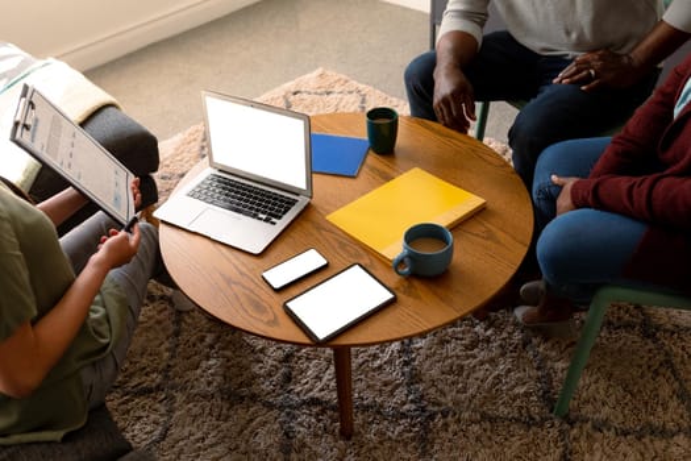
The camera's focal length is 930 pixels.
real length of the printed document on clipboard @ (73, 154)? 0.34 meters or so.
Need the yellow folder @ (404, 210)'s length. I'd guess 0.32 meters.
The laptop @ (246, 174) — how wide is it in reality? 0.32 meters, roughly.
How long is the smartphone @ (294, 269) in actual size? About 0.13 meters, I think.
